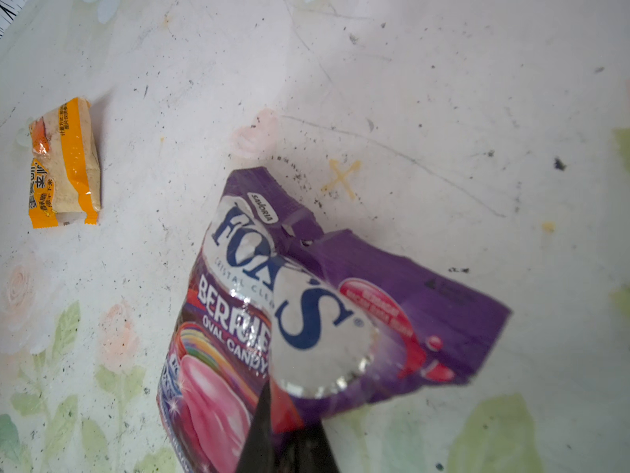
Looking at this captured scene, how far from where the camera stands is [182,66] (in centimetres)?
21.0

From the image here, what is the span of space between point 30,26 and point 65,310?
33.2 cm

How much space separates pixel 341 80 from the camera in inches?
6.63

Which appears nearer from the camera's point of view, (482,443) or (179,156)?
(482,443)

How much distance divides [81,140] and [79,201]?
47mm

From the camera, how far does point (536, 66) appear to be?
0.465 feet

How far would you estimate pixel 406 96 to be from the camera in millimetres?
156

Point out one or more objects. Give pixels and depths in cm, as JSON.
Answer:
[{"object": "desk", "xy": [488, 103], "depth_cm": 14.4}, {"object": "small orange packet", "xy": [64, 164], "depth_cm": 19.8}]

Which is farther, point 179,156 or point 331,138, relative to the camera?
point 179,156

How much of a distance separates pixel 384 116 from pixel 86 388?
28.3cm

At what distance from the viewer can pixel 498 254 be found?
132 millimetres

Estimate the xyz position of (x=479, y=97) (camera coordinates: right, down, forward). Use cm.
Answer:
(8.0, -6.4, 14.6)

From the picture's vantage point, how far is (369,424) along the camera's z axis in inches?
5.24

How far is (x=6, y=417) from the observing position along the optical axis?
0.21 metres

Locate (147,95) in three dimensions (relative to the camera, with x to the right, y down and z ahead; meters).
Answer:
(-0.143, -0.112, 0.216)

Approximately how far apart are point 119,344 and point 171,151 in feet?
0.47

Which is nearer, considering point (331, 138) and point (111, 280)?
point (331, 138)

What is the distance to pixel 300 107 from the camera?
0.17 meters
